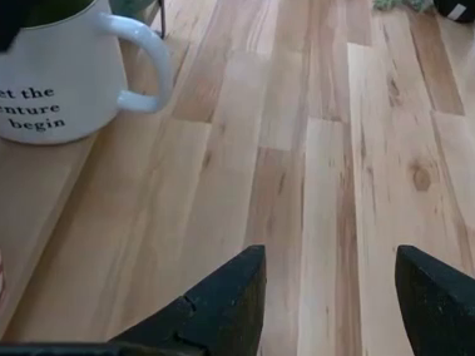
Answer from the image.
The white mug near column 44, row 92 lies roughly 21.7 cm from the fingertips.
